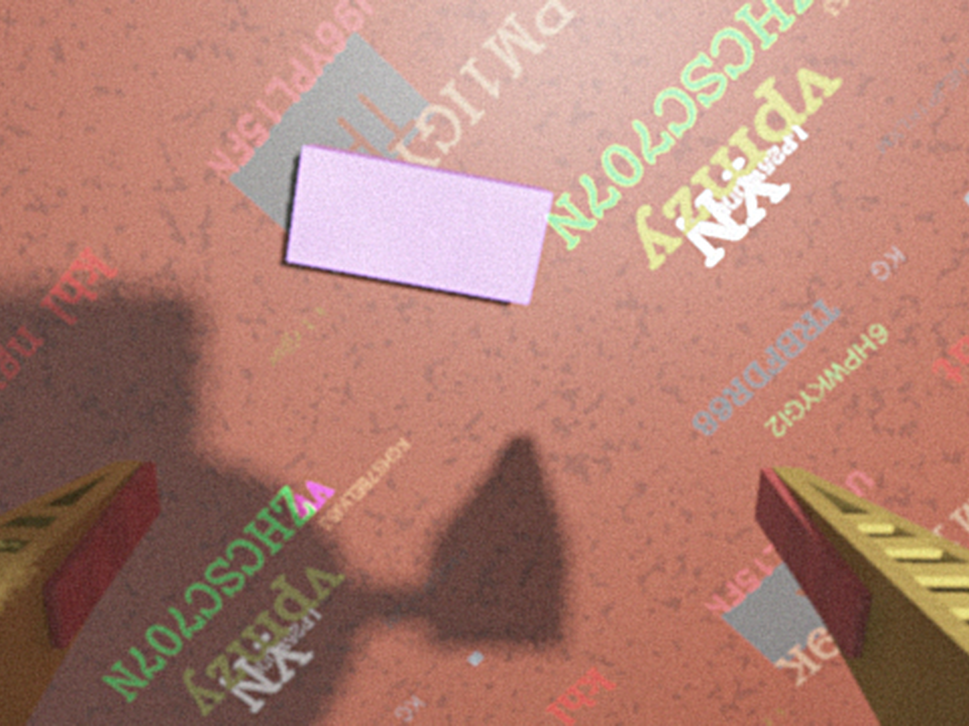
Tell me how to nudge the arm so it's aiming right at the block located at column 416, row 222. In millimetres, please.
In the plane normal to the approach direction, the tool must move to align with the block located at column 416, row 222 by 12 millimetres to the left and 23 millimetres up.
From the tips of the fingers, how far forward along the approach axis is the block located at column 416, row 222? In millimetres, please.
The axial distance from the jaws to the block located at column 416, row 222 is 115 millimetres.
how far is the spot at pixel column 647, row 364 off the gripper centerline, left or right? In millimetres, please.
The side offset from the fingertips to the spot at pixel column 647, row 364 works out to 59 millimetres to the right.
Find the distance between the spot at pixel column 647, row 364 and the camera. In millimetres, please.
Measured from the camera, the spot at pixel column 647, row 364 is 270 millimetres away.
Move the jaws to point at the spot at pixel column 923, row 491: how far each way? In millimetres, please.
Aligning the claw with the spot at pixel column 923, row 491 in the end effector's frame takes 155 millimetres to the right and 70 millimetres down.
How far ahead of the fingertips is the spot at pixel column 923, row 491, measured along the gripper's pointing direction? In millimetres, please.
The gripper's remaining advance to be level with the spot at pixel column 923, row 491 is 138 millimetres.
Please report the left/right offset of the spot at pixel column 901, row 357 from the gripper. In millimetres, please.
Relative to the jaws, the side-to-side position of the spot at pixel column 901, row 357 is 141 millimetres to the right.
